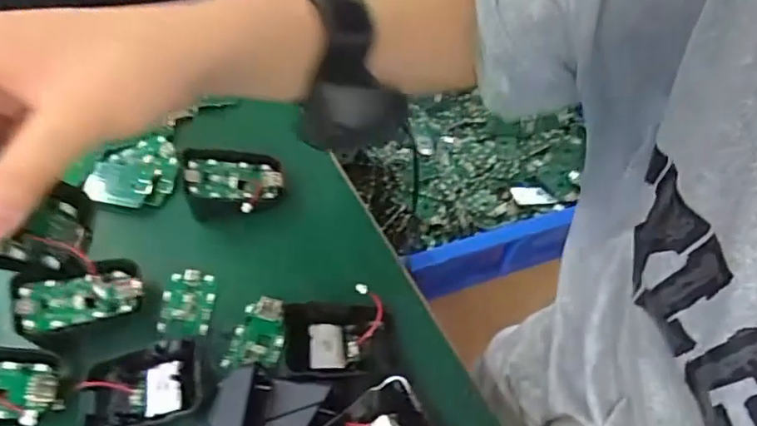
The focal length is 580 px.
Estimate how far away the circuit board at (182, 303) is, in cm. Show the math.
Edges: (186, 269), (186, 337)
Physical size ≈ 4.4 cm
Size in the image = 337 - 269 = 68 px
Distance from the camera = focal length · physical size / size in the image = 580 · 4.4 / 68 = 37.5 cm
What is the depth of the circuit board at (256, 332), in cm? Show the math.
Edges: (264, 295), (234, 366)
Physical size ≈ 4.9 cm
Size in the image = √((264 - 234)² + (366 - 295)²) = 77 px
Distance from the camera = focal length · physical size / size in the image = 580 · 4.9 / 77 = 36.9 cm
